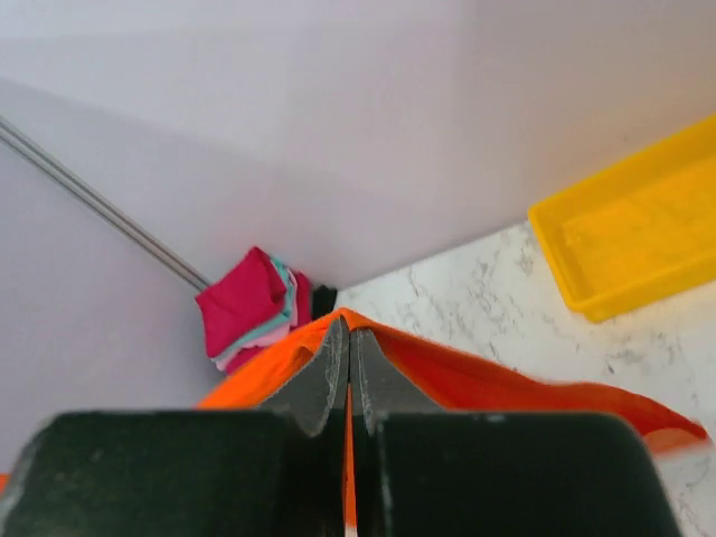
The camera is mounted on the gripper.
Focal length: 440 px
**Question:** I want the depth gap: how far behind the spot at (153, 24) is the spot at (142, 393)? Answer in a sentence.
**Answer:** Taking the spot at (153, 24) as the reference, the spot at (142, 393) is farther away by 26.6 cm.

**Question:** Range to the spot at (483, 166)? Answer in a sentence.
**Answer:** The spot at (483, 166) sits 77.7 cm from the camera.

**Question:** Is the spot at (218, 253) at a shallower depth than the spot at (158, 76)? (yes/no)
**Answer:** no

